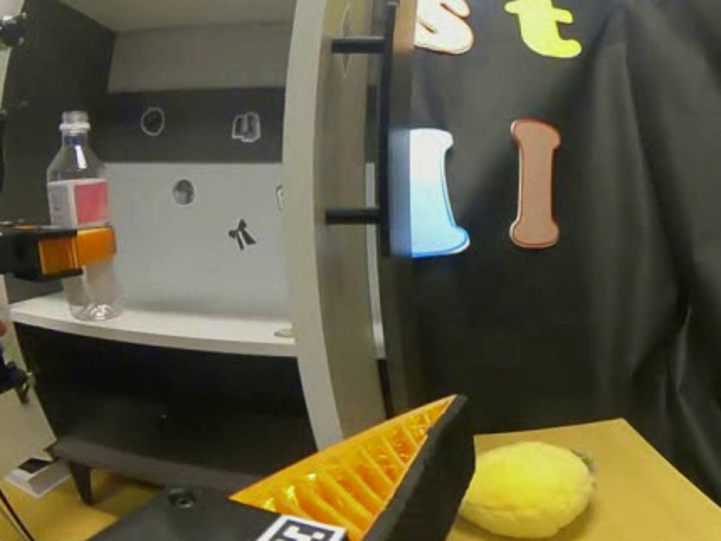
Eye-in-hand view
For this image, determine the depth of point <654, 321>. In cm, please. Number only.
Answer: 109.9
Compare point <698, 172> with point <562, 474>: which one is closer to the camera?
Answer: point <562, 474>
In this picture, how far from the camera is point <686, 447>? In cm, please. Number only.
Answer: 102.3
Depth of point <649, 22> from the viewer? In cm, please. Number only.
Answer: 109.4
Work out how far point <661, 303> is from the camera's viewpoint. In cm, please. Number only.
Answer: 109.0
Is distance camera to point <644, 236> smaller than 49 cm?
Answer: No.
